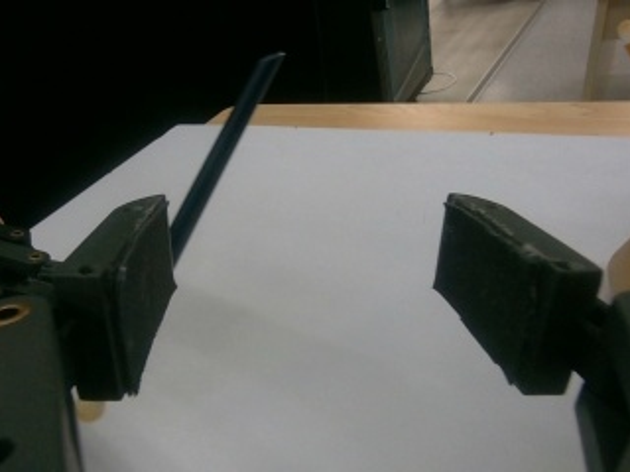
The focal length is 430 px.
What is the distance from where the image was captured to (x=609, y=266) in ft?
0.73

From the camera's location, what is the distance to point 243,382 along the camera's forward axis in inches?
9.14

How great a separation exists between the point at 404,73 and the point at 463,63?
0.66 m

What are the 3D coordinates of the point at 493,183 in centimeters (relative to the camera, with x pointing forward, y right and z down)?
(32.0, 12.7, -3.8)

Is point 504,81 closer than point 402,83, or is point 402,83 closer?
point 402,83

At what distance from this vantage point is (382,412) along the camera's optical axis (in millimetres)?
204

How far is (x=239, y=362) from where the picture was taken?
24.4 cm

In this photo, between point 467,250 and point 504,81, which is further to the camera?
point 504,81

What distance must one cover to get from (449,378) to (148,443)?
156mm

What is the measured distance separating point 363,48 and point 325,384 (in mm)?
1395

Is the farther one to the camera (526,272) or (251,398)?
(251,398)

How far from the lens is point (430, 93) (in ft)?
6.91

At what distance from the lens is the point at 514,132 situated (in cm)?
40.4

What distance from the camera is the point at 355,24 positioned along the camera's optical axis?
136.3cm

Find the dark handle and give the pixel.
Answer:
[227,148]

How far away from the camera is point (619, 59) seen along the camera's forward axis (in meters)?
1.50

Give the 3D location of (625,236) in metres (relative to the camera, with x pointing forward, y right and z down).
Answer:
(0.256, 0.173, 0.001)

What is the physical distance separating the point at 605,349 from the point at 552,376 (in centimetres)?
1.3
